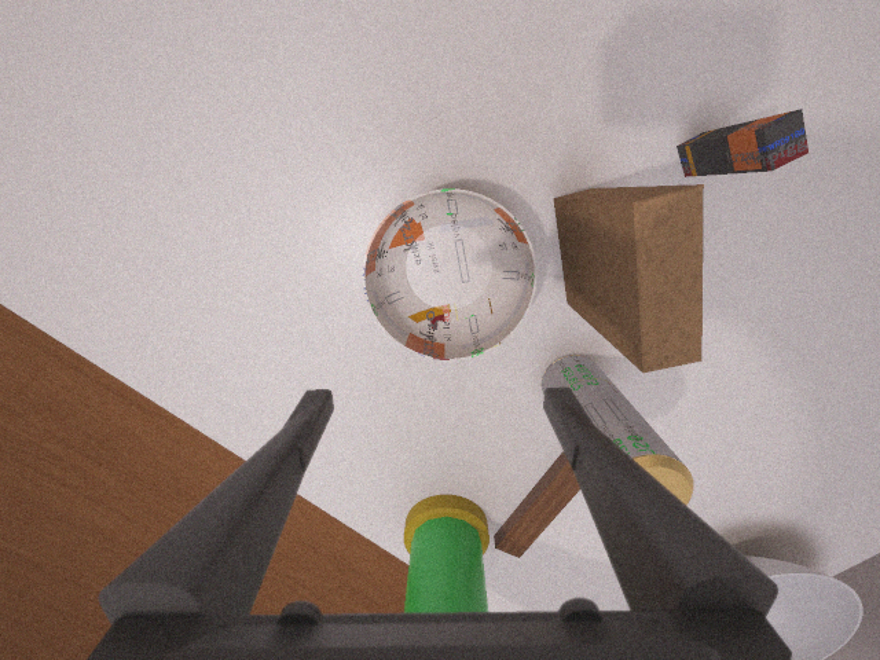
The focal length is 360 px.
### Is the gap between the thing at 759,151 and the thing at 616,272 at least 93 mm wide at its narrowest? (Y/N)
N

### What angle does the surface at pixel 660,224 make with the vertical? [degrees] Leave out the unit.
90

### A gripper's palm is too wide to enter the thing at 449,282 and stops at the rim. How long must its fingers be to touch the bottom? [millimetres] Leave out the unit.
46

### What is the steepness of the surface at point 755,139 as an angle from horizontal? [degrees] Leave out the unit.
90

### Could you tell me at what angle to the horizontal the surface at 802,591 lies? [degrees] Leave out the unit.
45

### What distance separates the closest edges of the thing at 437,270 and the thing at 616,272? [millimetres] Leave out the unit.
29

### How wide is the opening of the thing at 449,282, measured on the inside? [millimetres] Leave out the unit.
115

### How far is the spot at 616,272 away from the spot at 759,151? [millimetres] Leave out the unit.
104

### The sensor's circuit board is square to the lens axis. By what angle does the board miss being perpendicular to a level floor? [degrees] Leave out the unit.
69

